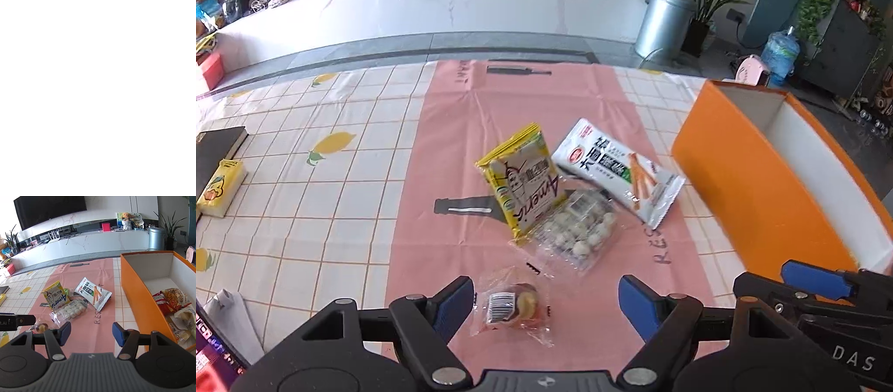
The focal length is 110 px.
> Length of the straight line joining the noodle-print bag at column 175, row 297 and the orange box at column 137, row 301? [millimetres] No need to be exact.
~127 millimetres
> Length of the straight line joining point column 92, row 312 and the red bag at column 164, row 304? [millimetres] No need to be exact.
~206 millimetres
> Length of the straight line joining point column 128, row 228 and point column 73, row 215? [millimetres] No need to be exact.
~880 millimetres
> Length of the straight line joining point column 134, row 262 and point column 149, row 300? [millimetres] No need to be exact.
~188 millimetres
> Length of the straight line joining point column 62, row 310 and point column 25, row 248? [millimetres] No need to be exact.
~2072 millimetres
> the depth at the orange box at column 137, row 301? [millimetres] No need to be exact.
I'd estimate 247 millimetres.
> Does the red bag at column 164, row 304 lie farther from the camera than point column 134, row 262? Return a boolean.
False
